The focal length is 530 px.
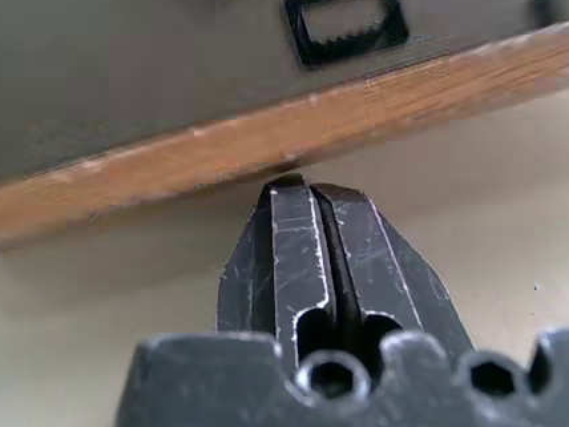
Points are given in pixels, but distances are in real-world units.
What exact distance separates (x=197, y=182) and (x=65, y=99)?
0.099 ft

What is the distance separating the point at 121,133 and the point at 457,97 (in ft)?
0.198

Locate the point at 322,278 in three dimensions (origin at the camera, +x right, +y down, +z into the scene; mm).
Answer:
(5, 8, 69)

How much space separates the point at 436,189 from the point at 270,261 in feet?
0.167

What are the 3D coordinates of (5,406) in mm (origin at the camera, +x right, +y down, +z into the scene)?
(-56, 38, 105)

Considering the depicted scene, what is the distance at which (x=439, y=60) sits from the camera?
92 mm

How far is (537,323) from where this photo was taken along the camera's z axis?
0.105m

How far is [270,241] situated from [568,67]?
6.1 cm

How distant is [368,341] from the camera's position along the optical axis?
0.214 feet

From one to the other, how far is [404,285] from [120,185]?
0.170 ft

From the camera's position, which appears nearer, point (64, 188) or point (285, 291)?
point (285, 291)

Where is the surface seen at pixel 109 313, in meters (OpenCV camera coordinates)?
(-0.036, 0.020, 0.107)

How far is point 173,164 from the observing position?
0.091 meters

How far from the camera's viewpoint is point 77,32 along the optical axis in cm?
9.7

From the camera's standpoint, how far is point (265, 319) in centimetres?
6.5

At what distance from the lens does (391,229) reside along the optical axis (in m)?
0.080

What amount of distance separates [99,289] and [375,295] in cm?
6.5

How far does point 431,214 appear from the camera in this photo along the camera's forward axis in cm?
10.9

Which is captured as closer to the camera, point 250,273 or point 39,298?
point 250,273

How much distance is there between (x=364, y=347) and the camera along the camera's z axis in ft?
0.214

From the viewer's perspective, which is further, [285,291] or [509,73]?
[509,73]
